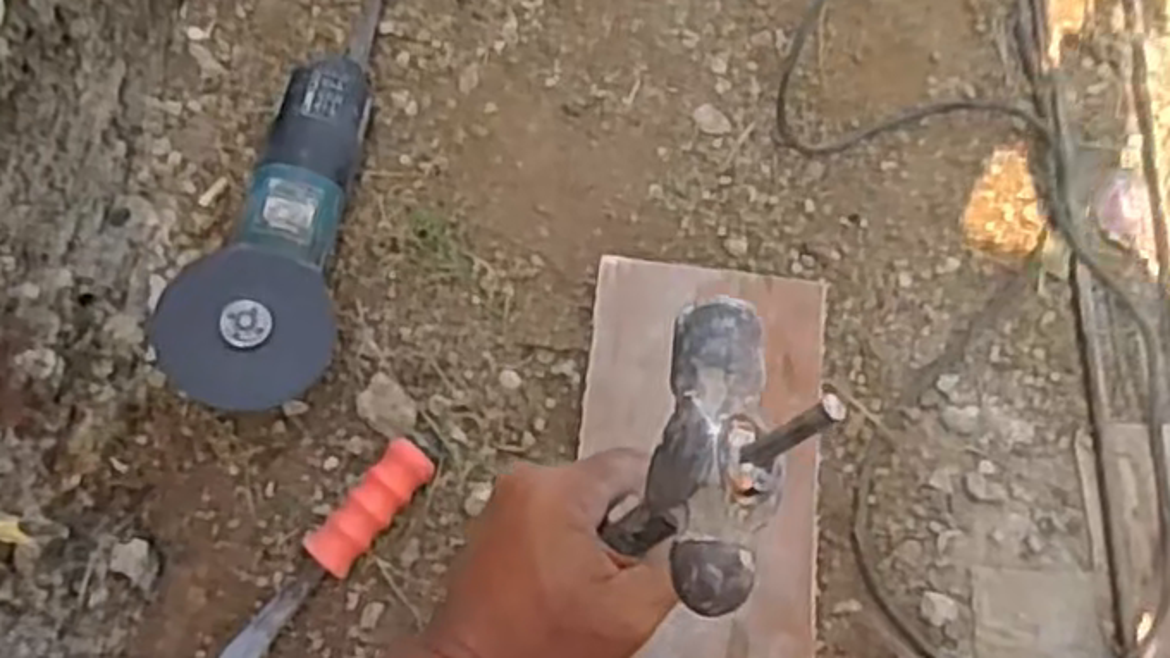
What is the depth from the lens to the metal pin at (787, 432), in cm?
35.7
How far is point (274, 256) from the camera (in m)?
0.70
